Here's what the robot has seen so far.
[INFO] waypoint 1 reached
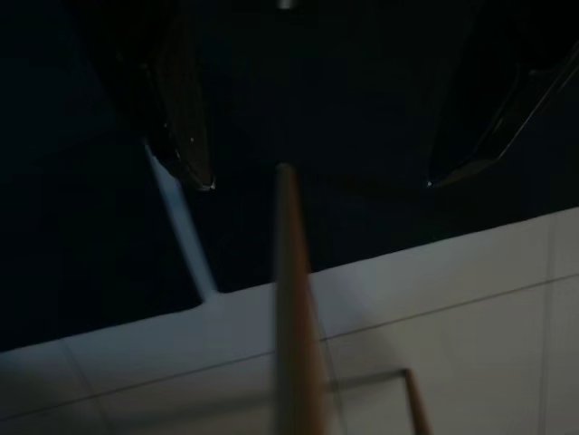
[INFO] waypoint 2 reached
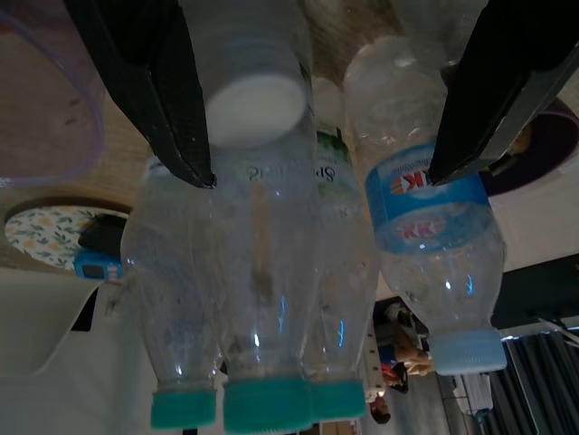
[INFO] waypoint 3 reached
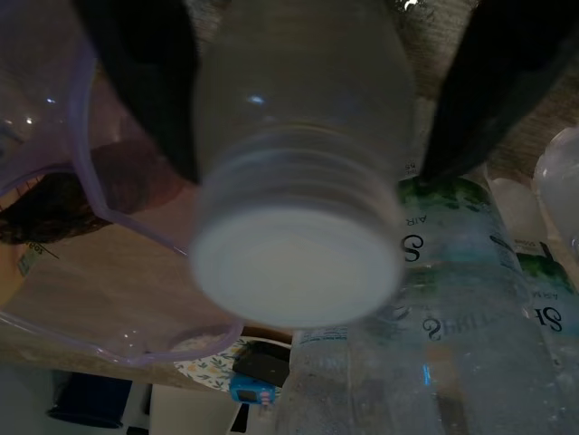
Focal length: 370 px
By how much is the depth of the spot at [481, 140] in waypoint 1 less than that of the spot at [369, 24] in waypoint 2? 12.9 centimeters.
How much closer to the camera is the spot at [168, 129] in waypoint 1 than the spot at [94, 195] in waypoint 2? 28.1 centimeters.
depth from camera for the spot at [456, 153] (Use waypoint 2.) About 9.1 centimeters.
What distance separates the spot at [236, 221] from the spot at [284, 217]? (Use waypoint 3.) About 0.9 centimeters.
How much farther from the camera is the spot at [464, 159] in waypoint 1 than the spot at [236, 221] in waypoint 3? 2.5 centimeters.
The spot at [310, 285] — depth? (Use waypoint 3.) About 7.4 centimeters.
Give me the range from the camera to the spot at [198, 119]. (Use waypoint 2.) About 9.1 centimeters.
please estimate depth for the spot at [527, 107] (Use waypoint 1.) About 7.1 centimeters.
